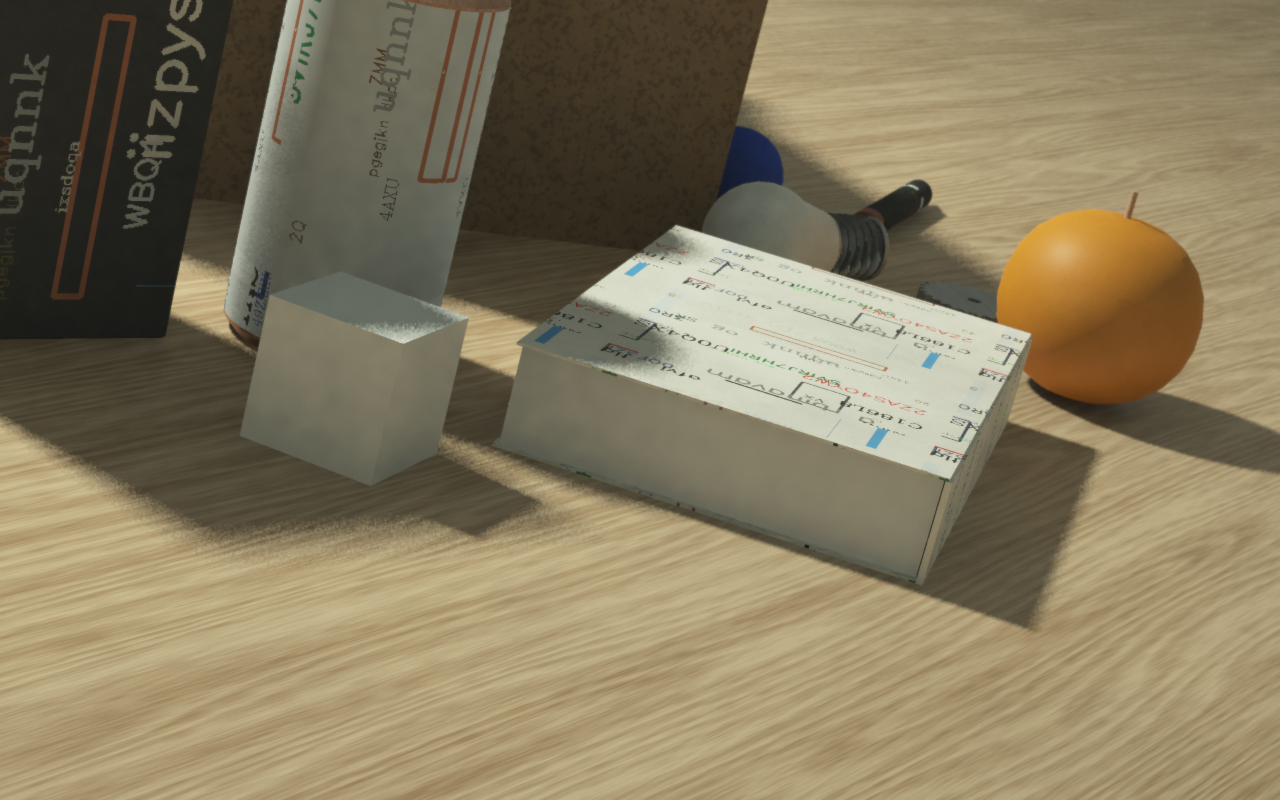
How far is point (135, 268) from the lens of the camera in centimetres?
81.6

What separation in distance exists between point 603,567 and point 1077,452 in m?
0.27

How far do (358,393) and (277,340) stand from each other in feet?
0.09

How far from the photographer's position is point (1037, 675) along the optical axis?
2.446 ft

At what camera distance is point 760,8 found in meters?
1.05

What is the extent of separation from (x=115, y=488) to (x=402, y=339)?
89 mm

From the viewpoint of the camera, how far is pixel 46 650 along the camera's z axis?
61.1 cm

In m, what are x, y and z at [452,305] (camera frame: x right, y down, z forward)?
(-0.064, -0.032, 0.941)

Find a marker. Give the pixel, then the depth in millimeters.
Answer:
[900,203], 1215 millimeters

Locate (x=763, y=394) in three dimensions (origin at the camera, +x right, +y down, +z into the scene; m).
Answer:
(0.036, -0.002, 0.815)

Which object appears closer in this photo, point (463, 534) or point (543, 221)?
point (463, 534)

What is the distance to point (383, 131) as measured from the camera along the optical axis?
816mm

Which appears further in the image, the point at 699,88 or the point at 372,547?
the point at 699,88

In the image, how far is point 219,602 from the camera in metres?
0.66

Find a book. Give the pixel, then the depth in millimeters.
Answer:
(771, 398), 813 millimeters

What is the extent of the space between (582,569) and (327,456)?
8.0 cm

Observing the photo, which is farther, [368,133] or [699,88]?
[699,88]

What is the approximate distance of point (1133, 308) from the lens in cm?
98.2

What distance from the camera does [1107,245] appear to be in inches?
38.92
